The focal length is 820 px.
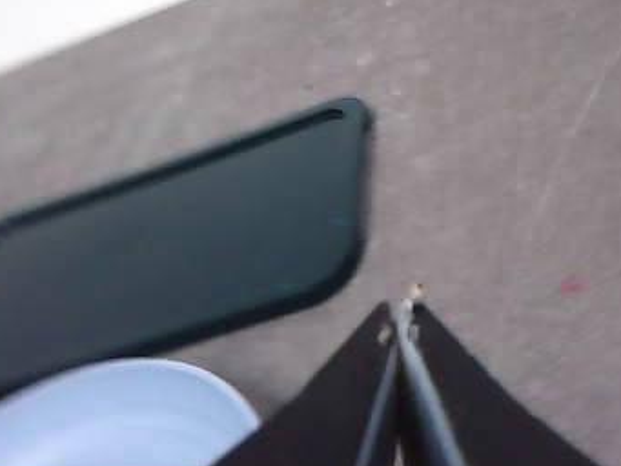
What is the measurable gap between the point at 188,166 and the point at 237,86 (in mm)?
109

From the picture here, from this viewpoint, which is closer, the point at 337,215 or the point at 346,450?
the point at 346,450

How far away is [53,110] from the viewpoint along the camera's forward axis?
2.327 feet

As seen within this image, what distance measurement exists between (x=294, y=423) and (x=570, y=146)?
11.59 inches

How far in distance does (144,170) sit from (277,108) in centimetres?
8.9

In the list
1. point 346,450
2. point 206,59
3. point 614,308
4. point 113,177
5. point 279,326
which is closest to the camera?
point 346,450

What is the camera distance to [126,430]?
0.346 metres

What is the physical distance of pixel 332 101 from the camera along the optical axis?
0.471 m

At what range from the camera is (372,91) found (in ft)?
1.576

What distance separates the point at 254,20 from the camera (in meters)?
0.675

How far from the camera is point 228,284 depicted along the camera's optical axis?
1.261ft

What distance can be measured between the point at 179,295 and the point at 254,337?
0.178 feet

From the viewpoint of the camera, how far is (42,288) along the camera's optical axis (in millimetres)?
460

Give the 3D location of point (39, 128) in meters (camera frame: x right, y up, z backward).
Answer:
(-0.218, 0.086, -0.691)

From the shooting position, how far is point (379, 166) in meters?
0.414

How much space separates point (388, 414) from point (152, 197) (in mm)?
391

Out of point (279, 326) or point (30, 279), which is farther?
point (30, 279)

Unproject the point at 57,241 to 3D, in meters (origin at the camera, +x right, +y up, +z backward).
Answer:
(-0.145, -0.004, -0.496)

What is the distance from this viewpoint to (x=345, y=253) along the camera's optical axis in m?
0.359

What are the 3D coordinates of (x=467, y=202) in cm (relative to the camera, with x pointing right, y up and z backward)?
(7.0, 1.3, -36.1)

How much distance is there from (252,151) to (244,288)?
0.397ft

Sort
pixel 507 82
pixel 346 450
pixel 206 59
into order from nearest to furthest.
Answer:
pixel 346 450 < pixel 507 82 < pixel 206 59

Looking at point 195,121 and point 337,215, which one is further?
point 195,121
